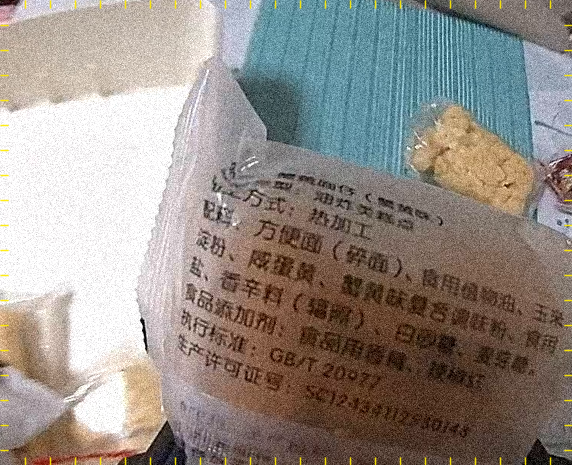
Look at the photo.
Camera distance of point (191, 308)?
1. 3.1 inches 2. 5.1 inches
1. 3.1 inches
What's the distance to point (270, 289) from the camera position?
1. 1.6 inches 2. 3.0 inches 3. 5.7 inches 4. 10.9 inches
2. 3.0 inches
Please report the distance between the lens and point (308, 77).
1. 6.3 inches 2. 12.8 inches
2. 12.8 inches
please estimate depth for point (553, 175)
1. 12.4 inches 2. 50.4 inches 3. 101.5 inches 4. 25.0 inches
1. 12.4 inches
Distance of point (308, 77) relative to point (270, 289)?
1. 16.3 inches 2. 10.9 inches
2. 10.9 inches
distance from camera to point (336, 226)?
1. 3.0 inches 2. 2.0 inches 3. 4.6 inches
1. 3.0 inches
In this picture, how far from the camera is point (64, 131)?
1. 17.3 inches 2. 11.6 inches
2. 11.6 inches
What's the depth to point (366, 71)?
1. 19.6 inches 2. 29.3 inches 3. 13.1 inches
3. 13.1 inches
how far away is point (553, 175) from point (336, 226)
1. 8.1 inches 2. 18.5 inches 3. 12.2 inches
3. 12.2 inches
